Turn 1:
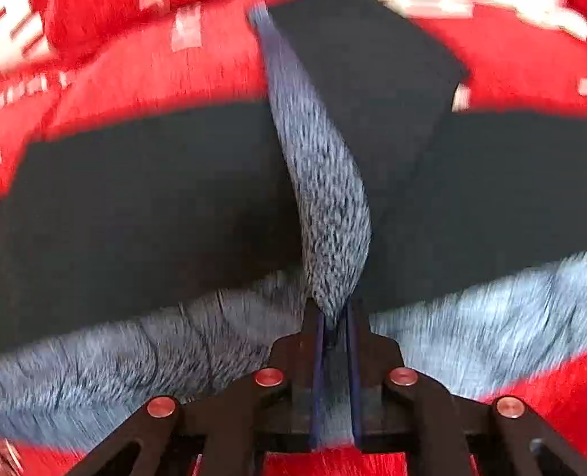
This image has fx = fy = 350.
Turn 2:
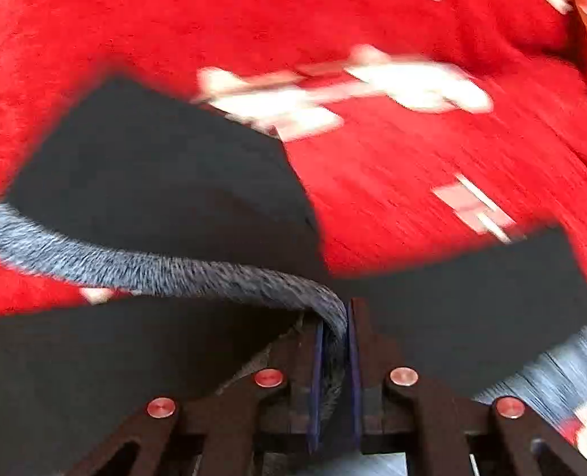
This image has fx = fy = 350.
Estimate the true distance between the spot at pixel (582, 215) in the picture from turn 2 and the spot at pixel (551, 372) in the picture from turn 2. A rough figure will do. 0.17 metres.
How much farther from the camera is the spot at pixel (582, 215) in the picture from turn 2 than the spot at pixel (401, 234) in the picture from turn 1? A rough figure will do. 0.07 metres.
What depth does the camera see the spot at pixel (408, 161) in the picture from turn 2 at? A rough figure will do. 0.30 metres.
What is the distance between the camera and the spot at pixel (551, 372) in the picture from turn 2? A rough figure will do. 0.16 metres.
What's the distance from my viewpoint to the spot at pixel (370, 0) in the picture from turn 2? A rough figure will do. 0.34 metres.
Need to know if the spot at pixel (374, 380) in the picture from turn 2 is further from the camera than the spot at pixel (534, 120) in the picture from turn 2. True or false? False.
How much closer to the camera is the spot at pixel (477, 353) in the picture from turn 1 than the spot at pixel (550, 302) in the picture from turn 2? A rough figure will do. 0.04 metres.
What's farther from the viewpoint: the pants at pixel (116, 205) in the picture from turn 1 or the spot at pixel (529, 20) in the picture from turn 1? The spot at pixel (529, 20) in the picture from turn 1.
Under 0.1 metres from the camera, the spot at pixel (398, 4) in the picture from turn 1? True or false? False.
